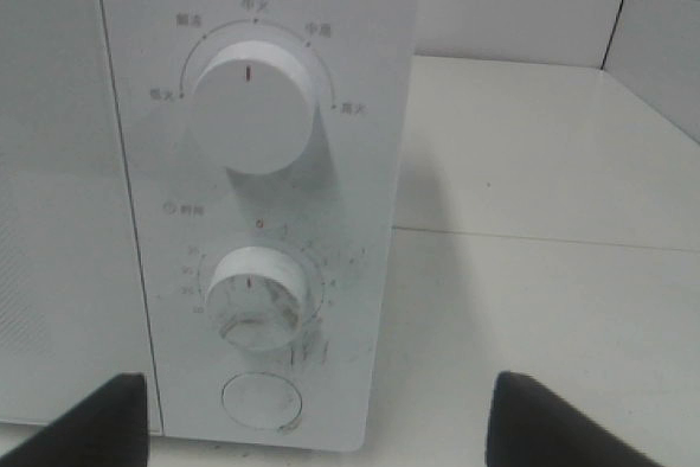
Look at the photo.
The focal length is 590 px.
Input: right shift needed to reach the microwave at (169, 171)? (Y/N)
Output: N
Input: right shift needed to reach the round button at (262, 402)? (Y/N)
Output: N
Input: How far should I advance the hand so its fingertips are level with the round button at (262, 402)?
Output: It's 12.1 cm.
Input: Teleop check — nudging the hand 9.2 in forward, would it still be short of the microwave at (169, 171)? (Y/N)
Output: N
